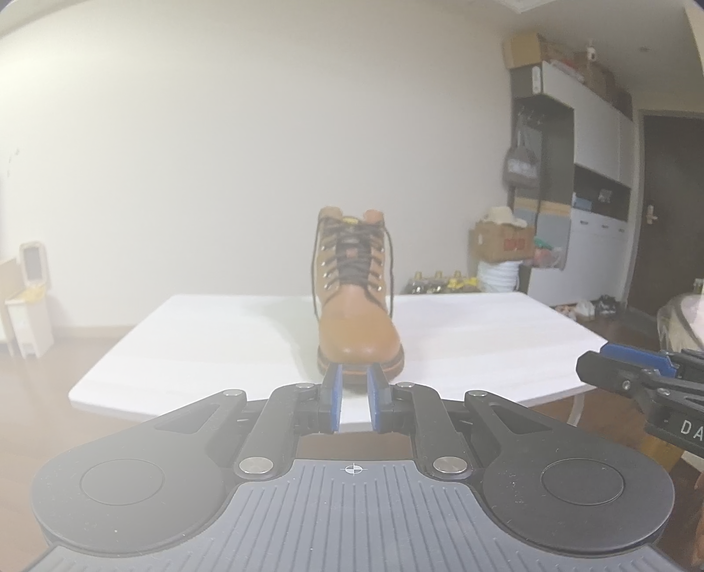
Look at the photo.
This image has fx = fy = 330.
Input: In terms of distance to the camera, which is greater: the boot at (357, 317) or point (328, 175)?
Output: I'd go with point (328, 175).
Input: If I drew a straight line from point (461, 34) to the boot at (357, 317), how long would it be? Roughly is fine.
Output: 245 cm or so.
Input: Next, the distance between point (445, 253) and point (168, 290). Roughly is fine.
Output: ~194 cm
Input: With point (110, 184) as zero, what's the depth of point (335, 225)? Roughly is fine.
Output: Approximately -117 cm.
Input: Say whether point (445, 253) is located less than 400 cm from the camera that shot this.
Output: yes
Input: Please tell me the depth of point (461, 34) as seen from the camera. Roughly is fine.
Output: 177 cm.
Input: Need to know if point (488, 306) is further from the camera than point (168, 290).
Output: no
